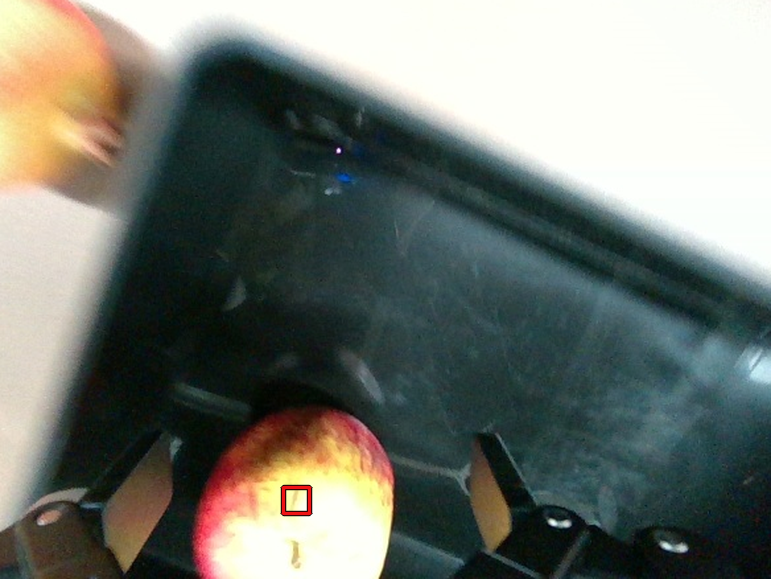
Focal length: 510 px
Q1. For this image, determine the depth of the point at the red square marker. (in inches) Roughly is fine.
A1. approx. 6 in

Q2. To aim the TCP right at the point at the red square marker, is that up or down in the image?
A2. down

